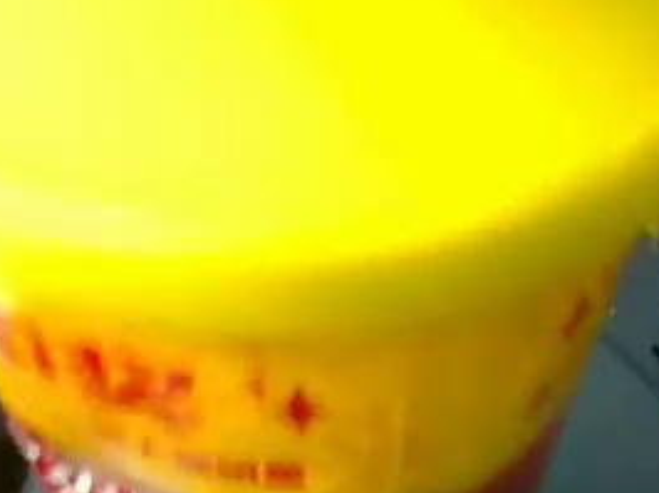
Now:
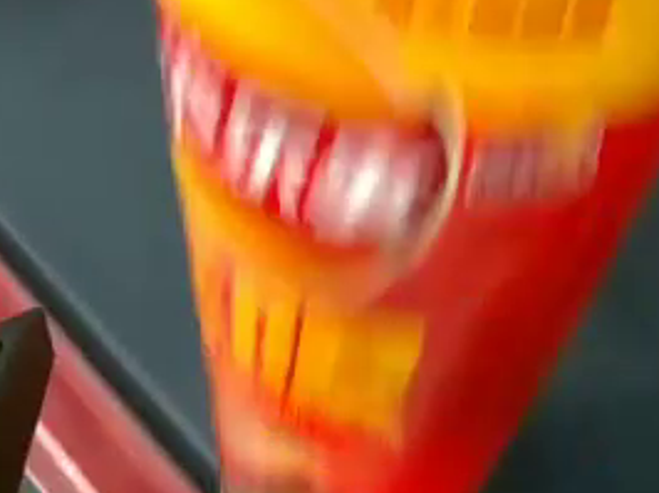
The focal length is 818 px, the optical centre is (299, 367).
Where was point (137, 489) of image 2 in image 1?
out of view
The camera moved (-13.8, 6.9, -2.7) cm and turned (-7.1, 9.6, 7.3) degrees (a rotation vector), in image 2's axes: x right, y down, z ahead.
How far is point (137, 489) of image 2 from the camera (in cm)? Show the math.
Match in image 1: out of view, so can't triangulate
Estimated depth ~ 23.4 cm
